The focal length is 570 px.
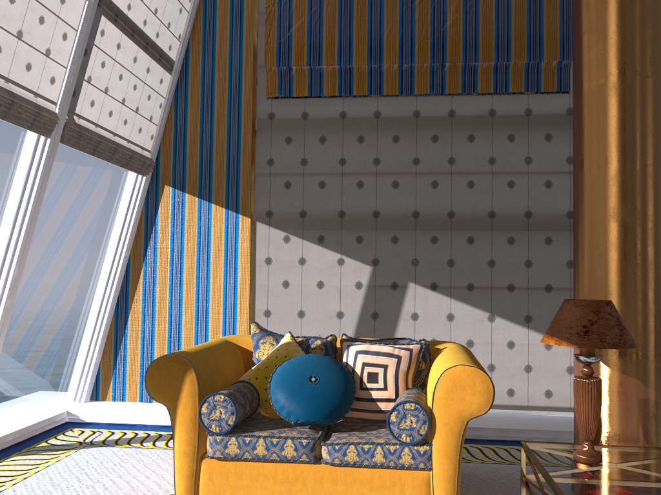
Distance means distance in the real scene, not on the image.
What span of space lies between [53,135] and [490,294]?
11.8 ft

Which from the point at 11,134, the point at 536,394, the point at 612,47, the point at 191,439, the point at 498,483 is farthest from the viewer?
the point at 11,134

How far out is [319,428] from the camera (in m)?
3.12

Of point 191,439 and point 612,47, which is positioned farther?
point 612,47

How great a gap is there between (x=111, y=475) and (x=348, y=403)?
163cm

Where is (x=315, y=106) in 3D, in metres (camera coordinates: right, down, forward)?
(-0.24, -1.34, 5.20)

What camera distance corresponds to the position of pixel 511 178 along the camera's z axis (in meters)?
5.00

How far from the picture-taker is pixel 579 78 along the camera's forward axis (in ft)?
11.1

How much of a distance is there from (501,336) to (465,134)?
1.80m

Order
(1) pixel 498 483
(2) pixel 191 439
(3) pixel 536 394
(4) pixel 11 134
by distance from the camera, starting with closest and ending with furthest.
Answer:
(2) pixel 191 439 < (1) pixel 498 483 < (3) pixel 536 394 < (4) pixel 11 134

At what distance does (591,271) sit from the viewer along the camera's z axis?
3252 mm

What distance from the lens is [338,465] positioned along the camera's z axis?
116 inches

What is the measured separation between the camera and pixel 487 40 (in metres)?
4.92

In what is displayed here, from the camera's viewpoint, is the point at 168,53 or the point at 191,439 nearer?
the point at 191,439

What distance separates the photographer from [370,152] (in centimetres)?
514

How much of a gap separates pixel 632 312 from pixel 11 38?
3808 millimetres

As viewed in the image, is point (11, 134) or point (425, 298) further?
point (11, 134)

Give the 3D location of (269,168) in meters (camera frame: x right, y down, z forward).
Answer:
(-0.67, -0.78, 5.22)

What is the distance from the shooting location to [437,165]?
507cm

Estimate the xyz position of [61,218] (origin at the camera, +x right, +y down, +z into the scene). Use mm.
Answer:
(-13183, -1663, 26844)

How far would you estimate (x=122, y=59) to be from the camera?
4.40 metres

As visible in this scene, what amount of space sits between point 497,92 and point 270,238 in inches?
93.5

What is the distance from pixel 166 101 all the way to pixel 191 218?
1088 millimetres
